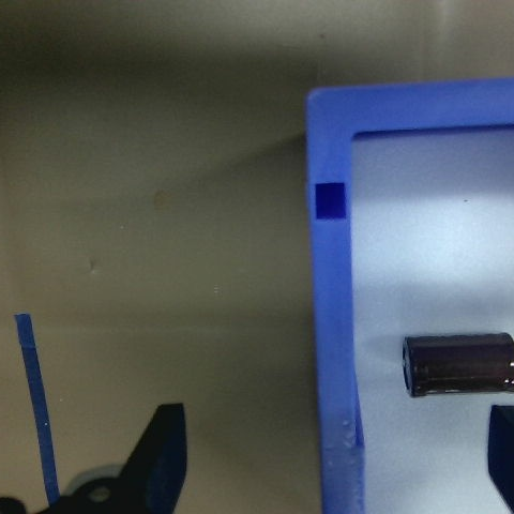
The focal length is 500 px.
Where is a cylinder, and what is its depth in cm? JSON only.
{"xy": [481, 363], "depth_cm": 23.7}
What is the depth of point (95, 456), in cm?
32.8
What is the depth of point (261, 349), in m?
0.298
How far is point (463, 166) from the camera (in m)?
0.241
